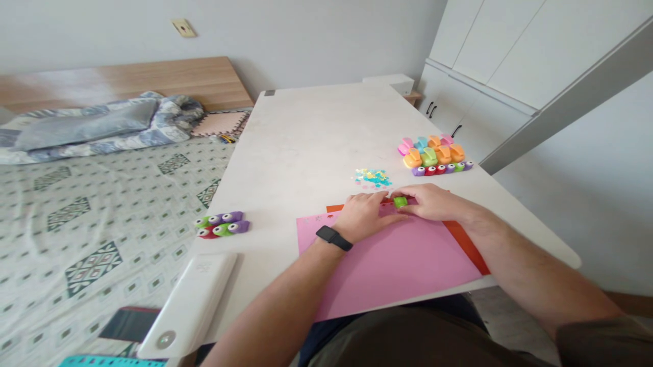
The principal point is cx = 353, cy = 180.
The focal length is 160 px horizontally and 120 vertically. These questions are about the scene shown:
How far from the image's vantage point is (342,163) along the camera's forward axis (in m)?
0.464

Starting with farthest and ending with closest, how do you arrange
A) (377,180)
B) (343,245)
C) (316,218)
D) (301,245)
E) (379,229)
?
1. (377,180)
2. (316,218)
3. (301,245)
4. (379,229)
5. (343,245)

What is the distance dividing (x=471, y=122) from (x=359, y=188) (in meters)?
1.051

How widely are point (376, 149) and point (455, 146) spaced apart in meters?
0.219

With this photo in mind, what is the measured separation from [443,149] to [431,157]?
0.169ft

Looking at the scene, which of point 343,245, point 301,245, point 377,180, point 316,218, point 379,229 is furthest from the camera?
point 377,180

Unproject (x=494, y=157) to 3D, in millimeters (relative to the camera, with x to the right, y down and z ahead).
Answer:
(1284, -281, 1448)

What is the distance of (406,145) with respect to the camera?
463 millimetres

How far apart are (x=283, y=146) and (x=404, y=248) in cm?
51.5

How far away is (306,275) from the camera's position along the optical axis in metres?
0.217

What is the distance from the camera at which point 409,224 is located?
33.6cm

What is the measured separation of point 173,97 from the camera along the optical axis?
1071mm

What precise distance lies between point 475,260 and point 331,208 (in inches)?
11.73

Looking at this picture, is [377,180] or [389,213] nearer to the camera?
[389,213]

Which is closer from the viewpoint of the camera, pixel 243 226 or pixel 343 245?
pixel 343 245

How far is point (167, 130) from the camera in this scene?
1027mm

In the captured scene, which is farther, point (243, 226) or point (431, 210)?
point (243, 226)

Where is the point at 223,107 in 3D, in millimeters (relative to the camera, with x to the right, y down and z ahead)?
(-1096, -815, 1331)

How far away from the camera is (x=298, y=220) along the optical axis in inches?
13.53

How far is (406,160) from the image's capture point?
0.450 meters

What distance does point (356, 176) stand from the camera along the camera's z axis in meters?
0.426

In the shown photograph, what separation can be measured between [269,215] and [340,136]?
15.42 inches

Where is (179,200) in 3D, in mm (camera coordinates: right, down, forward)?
(-865, 129, 783)
